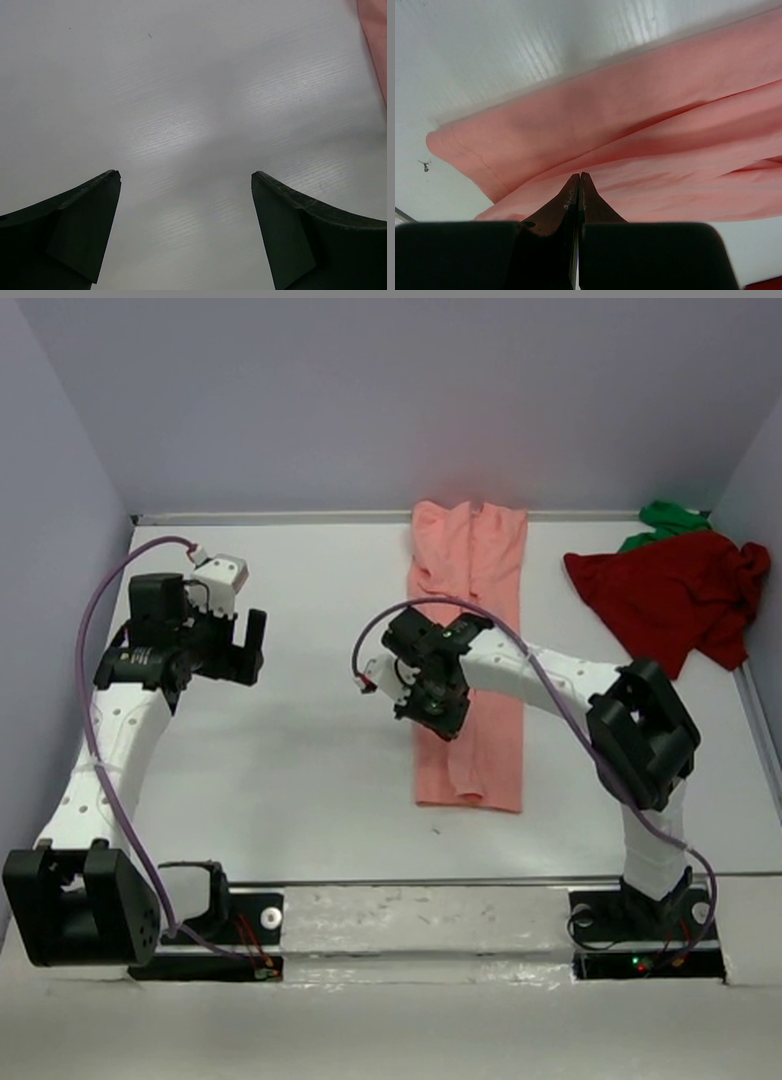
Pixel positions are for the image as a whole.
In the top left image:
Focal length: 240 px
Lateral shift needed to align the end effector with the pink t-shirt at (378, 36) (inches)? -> right: 9.5
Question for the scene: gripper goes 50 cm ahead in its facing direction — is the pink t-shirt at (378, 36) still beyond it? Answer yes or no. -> No.
